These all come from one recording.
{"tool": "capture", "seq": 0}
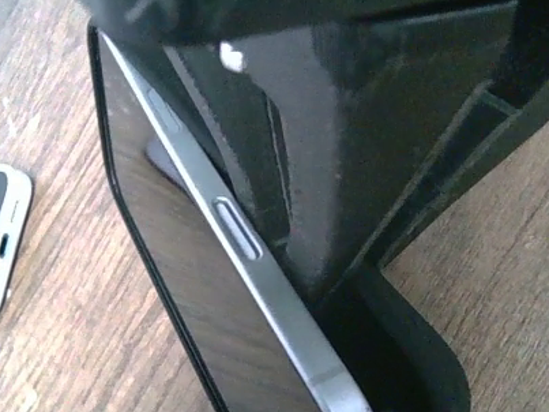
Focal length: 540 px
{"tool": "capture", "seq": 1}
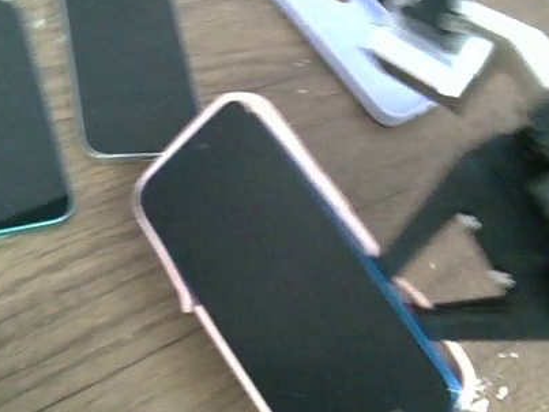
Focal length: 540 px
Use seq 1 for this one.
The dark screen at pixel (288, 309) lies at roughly 20 centimetres from the camera.
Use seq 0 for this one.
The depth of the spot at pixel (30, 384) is 21 centimetres.
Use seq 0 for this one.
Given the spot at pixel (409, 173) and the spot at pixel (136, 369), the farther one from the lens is the spot at pixel (136, 369).
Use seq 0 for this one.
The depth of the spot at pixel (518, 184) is 14 centimetres.
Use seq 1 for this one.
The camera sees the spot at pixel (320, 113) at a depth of 37 centimetres.
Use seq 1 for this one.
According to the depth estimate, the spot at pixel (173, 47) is 34 centimetres from the camera.
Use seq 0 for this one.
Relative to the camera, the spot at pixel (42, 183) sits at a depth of 25 centimetres.
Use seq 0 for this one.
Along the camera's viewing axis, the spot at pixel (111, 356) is 19 centimetres out.
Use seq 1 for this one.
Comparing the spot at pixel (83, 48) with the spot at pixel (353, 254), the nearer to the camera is the spot at pixel (353, 254).
